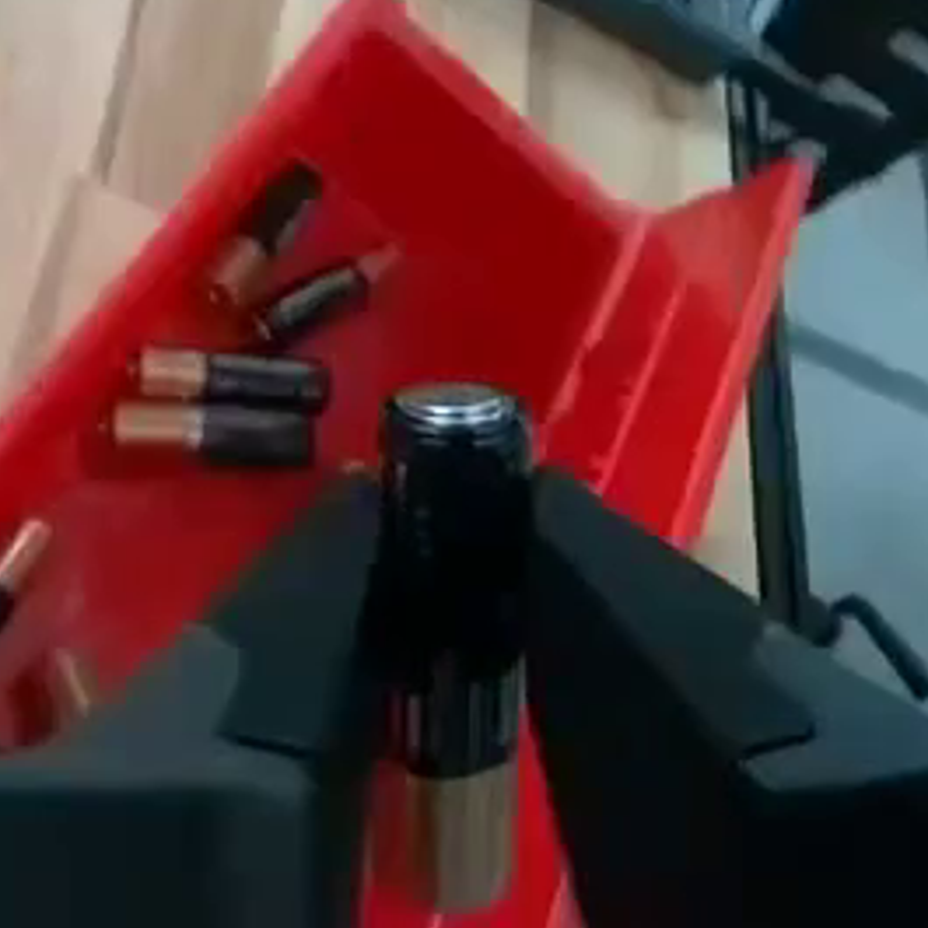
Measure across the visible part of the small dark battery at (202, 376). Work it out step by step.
Actual size ≈ 4.6 cm
Edge pixels: (134, 370), (325, 387)
Size in pixels = √((325 - 134)² + (387 - 370)²) = 192 px
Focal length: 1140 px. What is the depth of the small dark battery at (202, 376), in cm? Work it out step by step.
Distance from the camera = focal length × actual size / size in pixels = 1140 × 4.6 / 192 = 27.3 cm
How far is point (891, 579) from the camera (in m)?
1.632
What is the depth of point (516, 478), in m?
0.095
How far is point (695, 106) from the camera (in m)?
0.423
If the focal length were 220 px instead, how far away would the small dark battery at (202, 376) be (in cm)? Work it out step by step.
Distance from the camera = focal length × actual size / size in pixels = 220 × 4.6 / 192 = 5.3 cm
